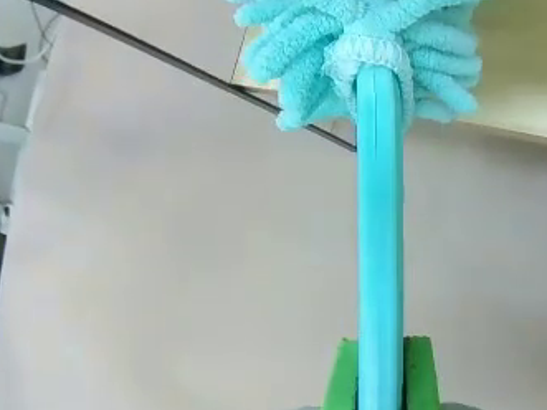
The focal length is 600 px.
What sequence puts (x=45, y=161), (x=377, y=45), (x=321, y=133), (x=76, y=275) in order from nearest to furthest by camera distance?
(x=377, y=45), (x=321, y=133), (x=76, y=275), (x=45, y=161)

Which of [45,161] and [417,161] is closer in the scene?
[417,161]

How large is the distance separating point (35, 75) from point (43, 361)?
65.38 inches

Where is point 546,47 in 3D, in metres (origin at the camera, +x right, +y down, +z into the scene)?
(0.108, -0.064, 0.216)

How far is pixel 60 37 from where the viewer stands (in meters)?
0.628

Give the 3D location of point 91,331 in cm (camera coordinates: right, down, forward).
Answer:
(-17.7, 12.1, 55.3)

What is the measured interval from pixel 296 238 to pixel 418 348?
0.318 metres

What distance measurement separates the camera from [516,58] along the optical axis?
222 mm

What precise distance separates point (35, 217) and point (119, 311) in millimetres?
164

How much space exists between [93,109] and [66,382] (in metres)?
0.275

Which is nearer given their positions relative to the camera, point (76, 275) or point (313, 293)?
point (313, 293)

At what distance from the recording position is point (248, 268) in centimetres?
46.8

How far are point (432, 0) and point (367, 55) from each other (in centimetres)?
1.9

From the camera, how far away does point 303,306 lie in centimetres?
44.0

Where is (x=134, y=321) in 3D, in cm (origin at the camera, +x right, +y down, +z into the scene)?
(-12.6, 10.4, 52.4)

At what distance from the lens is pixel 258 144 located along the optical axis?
0.475 m

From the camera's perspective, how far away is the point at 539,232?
35.8 cm

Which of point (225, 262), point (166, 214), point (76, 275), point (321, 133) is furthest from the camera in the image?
point (76, 275)

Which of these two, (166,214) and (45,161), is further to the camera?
(45,161)

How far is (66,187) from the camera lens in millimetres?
591

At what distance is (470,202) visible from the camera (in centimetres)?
38.4

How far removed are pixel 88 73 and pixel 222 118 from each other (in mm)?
190

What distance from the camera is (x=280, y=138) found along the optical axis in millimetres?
464
